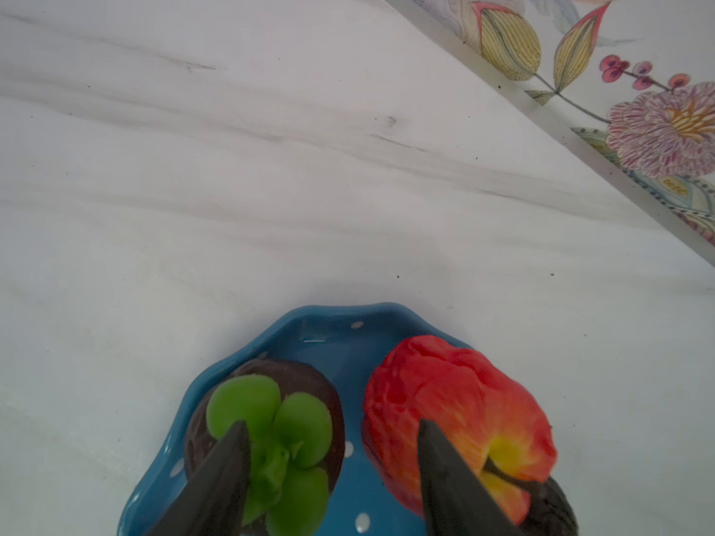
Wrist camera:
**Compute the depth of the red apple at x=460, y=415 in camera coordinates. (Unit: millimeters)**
Its depth is about 119 millimeters.

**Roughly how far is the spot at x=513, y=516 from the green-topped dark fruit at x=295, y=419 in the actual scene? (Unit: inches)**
Close to 3.2 inches.

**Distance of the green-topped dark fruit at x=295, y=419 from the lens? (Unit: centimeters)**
Around 10.7 centimeters.

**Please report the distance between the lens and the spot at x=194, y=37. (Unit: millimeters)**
Approximately 185 millimeters.

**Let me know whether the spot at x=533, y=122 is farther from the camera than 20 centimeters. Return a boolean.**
true

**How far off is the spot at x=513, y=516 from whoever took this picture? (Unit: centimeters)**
Depth: 11.9 centimeters.

